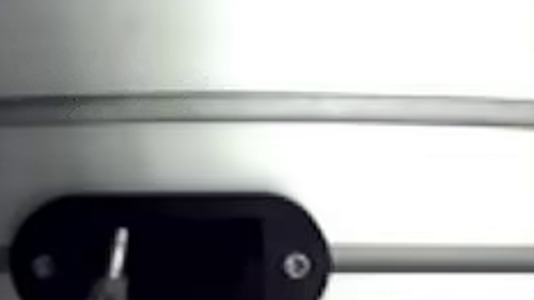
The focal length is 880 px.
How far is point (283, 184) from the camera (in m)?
0.284
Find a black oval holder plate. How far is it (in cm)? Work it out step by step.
Location: (216, 243)
Edges: (10, 264), (331, 264)
Size in the image = 331 - 10 = 321 px
Real size ≈ 10.4 cm
Distance from the camera = focal length × real size / size in the image = 880 × 10.4 / 321 = 28.5 cm
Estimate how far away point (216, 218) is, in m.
0.275
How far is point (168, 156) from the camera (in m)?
0.284
